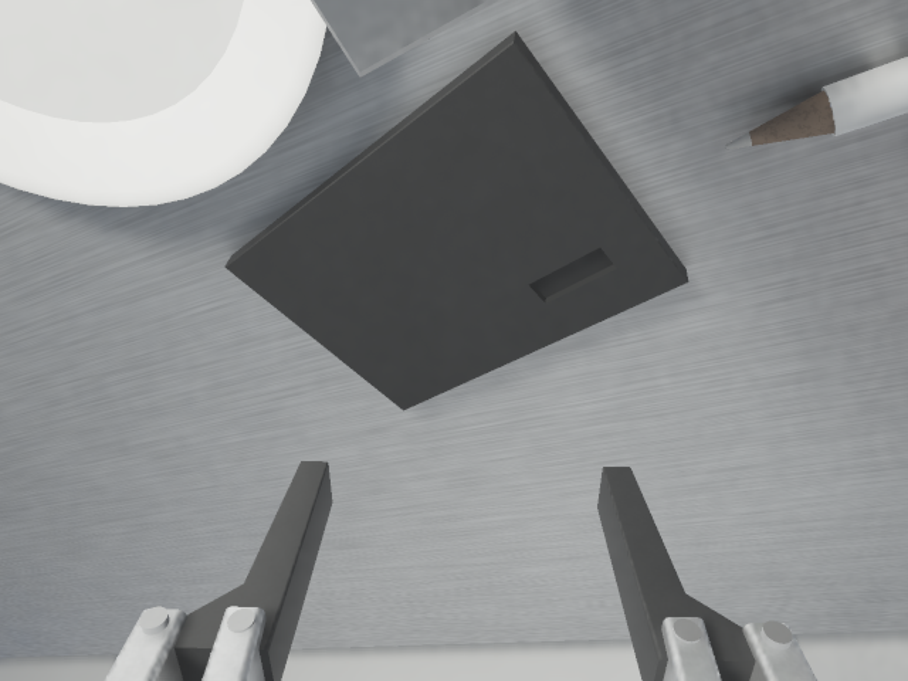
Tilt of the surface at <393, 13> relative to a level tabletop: 0°
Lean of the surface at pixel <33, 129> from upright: 64°
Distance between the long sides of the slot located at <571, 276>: 1.3 cm
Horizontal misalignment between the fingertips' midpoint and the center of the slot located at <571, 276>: 4.8 cm
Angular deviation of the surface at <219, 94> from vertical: 64°
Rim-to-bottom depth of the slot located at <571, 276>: 0.4 cm
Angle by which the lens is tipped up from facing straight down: 46°
